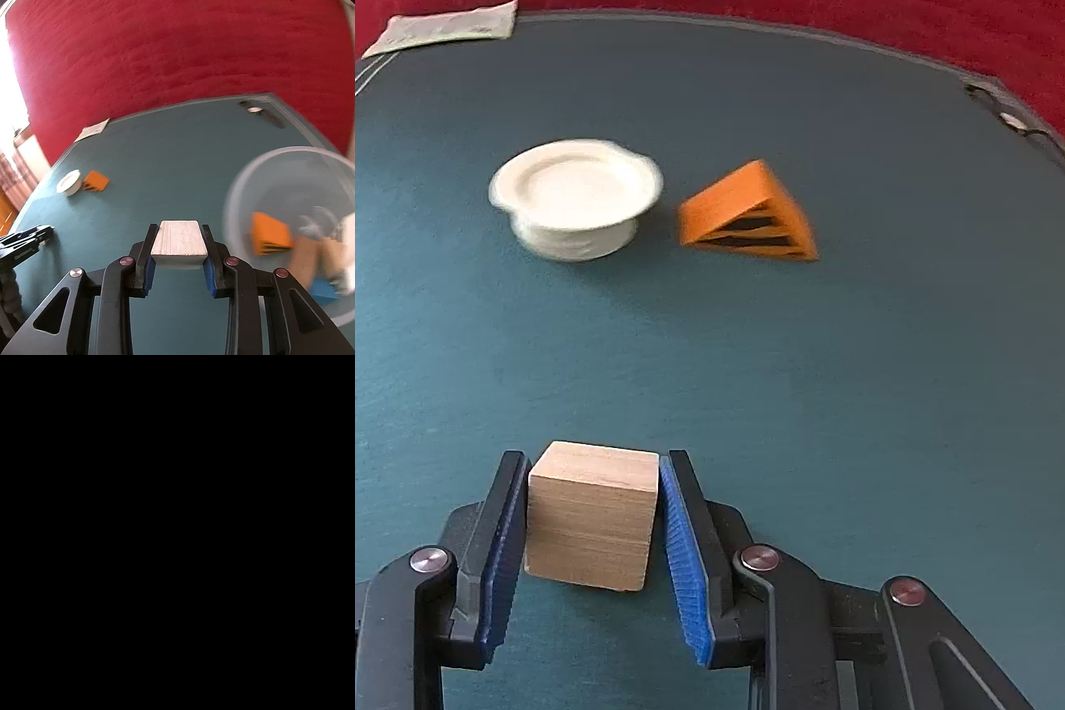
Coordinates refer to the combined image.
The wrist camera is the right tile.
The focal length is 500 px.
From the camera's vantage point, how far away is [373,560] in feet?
0.345

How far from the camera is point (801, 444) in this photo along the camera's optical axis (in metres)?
0.155

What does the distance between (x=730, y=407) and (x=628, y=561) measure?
65 millimetres

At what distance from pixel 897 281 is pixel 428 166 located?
0.241 m

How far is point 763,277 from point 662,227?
0.161ft

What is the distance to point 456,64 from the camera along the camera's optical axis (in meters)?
0.306

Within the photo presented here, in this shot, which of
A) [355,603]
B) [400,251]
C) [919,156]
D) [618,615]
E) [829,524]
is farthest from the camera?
[919,156]

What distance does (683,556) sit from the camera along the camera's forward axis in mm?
85

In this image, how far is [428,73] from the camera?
29.3 centimetres

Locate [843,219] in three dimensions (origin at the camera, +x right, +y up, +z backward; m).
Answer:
(0.069, 0.066, -0.237)

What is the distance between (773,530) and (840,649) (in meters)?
0.066

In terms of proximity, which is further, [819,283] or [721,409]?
[819,283]

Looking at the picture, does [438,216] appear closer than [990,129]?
Yes

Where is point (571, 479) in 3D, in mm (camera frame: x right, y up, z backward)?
(-29, -27, -101)

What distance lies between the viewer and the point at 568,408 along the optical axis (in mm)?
147

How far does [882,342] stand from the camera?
0.188m

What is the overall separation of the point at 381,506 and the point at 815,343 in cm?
15.6

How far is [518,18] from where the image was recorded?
0.390 metres

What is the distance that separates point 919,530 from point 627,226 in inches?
6.07

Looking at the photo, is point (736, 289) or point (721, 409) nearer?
point (721, 409)

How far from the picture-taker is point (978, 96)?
440mm

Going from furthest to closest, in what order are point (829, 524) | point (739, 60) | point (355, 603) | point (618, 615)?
point (739, 60) > point (829, 524) > point (618, 615) > point (355, 603)

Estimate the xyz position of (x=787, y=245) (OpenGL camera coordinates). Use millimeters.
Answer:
(34, 45, -203)
